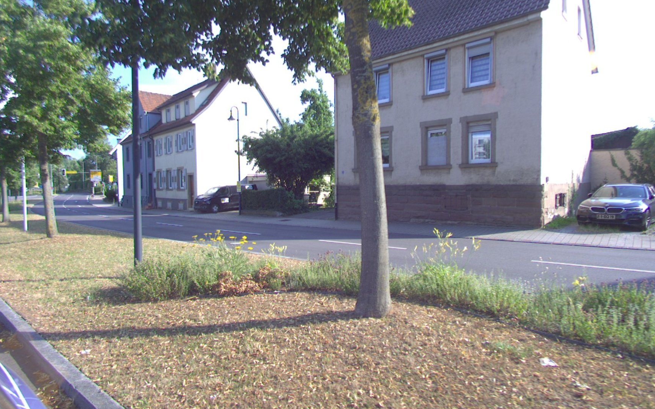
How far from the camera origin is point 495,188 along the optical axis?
14.0m

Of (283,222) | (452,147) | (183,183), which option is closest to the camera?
(452,147)

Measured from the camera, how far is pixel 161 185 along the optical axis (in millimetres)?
34117

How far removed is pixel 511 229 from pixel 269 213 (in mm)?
13663

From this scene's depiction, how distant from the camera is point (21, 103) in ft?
32.5

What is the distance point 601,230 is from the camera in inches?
483

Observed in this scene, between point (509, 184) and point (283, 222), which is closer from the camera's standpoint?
point (509, 184)

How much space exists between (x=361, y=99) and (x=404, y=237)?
10.00 m

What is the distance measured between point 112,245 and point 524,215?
1321 centimetres

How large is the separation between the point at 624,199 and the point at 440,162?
5969 millimetres

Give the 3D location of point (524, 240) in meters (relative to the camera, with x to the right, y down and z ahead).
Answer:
(6.00, 1.06, 11.83)

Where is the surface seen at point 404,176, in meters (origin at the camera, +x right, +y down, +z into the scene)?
(3.29, -1.21, 16.49)

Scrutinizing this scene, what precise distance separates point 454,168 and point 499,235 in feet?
11.1

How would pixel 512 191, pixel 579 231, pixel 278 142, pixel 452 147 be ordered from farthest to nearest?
pixel 278 142 → pixel 452 147 → pixel 512 191 → pixel 579 231

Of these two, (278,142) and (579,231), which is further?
(278,142)

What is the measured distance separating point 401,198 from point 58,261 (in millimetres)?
12525

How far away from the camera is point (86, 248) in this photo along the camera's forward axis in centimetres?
1002

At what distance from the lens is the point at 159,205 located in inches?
1369

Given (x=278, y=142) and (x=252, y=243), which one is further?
(x=278, y=142)

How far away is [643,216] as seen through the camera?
11.9m

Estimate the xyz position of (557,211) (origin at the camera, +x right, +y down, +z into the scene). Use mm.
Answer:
(8452, 254, 14317)

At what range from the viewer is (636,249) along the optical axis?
9.97 m

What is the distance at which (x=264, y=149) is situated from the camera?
76.0 ft
